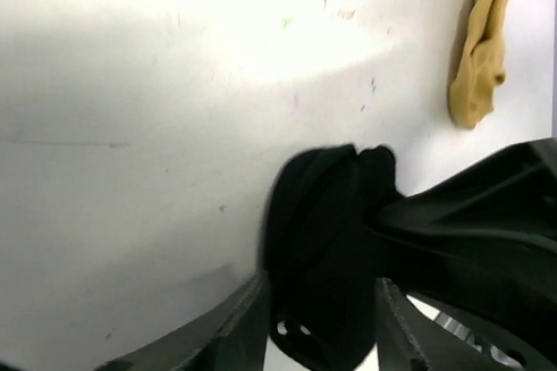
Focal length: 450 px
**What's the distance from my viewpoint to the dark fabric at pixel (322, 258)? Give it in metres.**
I'd estimate 0.189m.

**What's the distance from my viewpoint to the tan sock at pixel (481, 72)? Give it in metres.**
I'd estimate 0.313m.

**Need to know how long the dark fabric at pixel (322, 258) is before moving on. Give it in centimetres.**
About 9.9cm.

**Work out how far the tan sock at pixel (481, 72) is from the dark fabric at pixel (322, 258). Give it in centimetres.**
Around 20.6cm, point to point.

